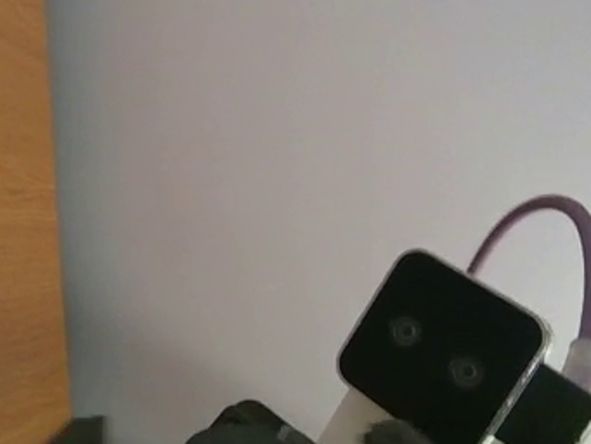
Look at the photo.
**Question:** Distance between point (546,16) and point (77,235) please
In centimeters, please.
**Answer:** 56.1

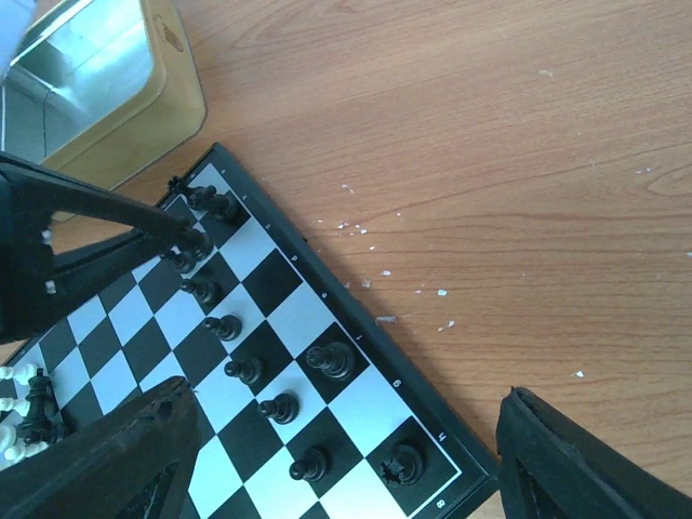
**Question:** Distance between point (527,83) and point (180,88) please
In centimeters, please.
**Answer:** 25.1

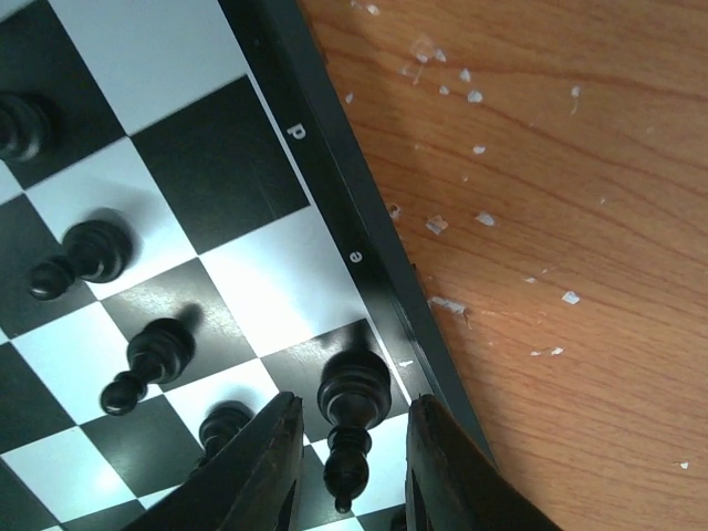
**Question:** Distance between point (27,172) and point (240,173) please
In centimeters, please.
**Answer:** 5.2

